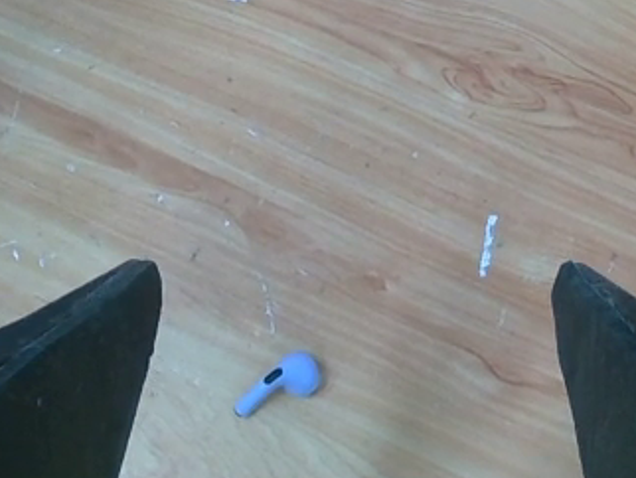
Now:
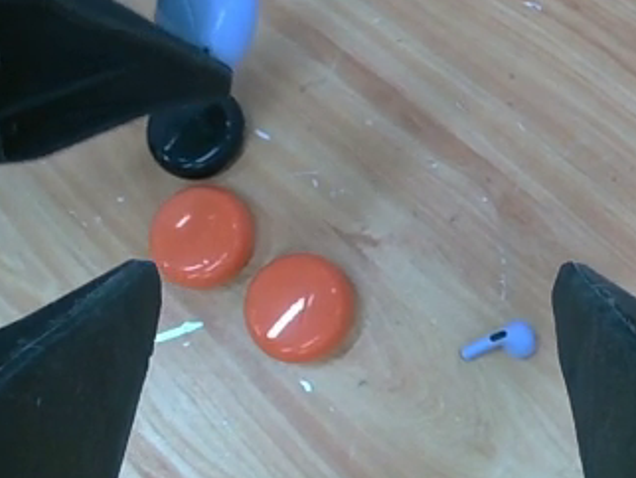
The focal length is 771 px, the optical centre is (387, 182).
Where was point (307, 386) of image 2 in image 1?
out of view
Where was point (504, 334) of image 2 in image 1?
[280, 372]
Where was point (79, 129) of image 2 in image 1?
moved
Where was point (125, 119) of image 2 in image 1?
moved
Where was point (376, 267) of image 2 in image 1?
hidden
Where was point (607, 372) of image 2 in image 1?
on the gripper
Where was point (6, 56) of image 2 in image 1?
out of view
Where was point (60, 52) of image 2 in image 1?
out of view
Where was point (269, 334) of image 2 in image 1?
out of view
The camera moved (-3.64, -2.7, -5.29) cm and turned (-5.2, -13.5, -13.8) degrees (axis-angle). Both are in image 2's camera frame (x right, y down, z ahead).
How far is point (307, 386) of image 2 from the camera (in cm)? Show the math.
Match in image 1: out of view, so can't triangulate
Depth ≈ 35.1 cm
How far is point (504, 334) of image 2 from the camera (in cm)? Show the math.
Match in image 1: (280, 372)
Lens distortion: small
Without the rotation = (280, 372) rotated by (5.2, 13.5, 13.8) degrees = (428, 289)
Parallax in x = 428 − 504 = -76 px
Pixels from centre = 428 − 387 = 41 px
Depth = (focal length × move right − pixels from centre × move ahead) ÷ parallax = (771 × (-3.64) − 41 × (-5.29)) ÷ (-76) = (-2806.44 − (-216.89)) ÷ (-76) = -2589.55 ÷ (-76) = 34.1 cm
